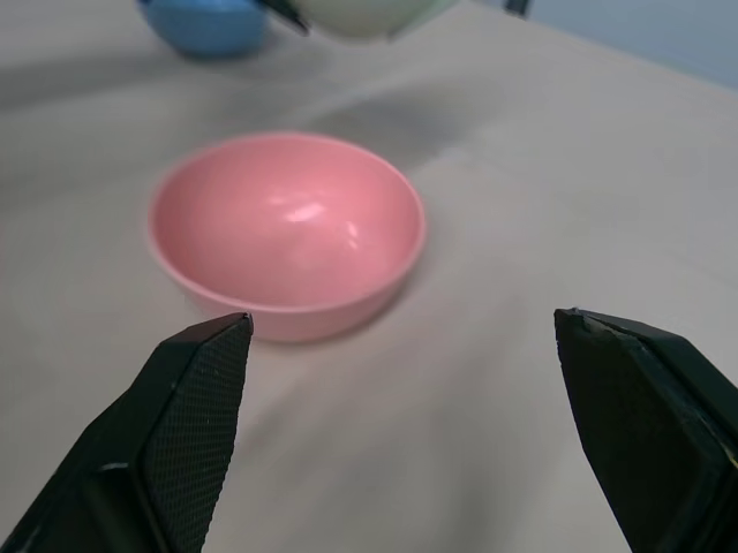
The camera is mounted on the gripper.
How do the point at (338, 277) and the point at (189, 524) compare, which is closer to the camera?
point at (189, 524)
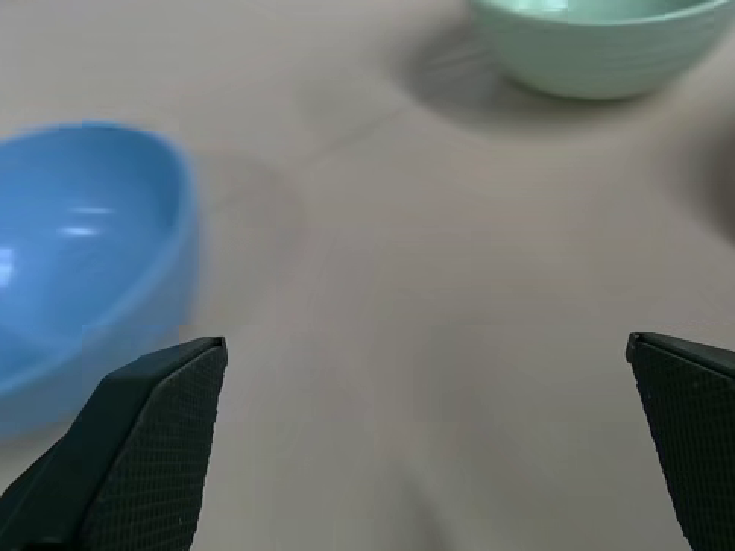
How do the point at (88, 456) and the blue bowl at (17, 272) compare, which is closer to the camera?
point at (88, 456)
